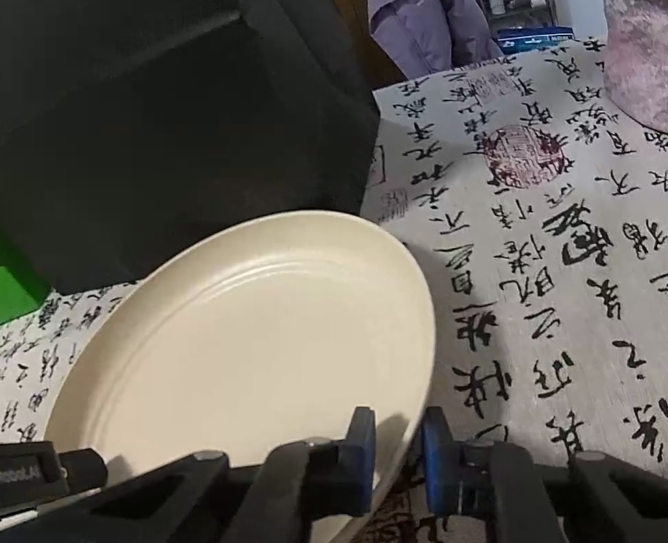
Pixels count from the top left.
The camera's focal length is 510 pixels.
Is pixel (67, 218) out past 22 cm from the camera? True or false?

True

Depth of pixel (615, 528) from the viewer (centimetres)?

6

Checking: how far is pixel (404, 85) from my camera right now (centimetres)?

37

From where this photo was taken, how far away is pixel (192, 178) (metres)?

0.25

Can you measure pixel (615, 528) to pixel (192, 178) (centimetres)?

24

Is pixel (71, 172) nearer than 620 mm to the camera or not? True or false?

True

